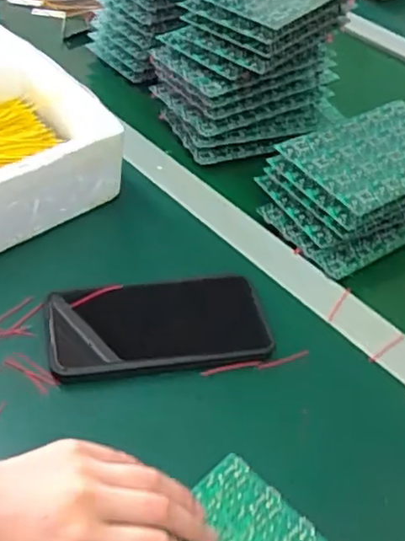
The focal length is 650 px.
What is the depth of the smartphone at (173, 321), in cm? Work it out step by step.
Edge pixels: (47, 338), (264, 317)
Real size across the line of sight ≈ 16.5 cm
Size in the image = √((264 − 47)² + (338 − 317)²) = 218 px
Distance from the camera = focal length × real size / size in the image = 650 × 16.5 / 218 = 49.2 cm
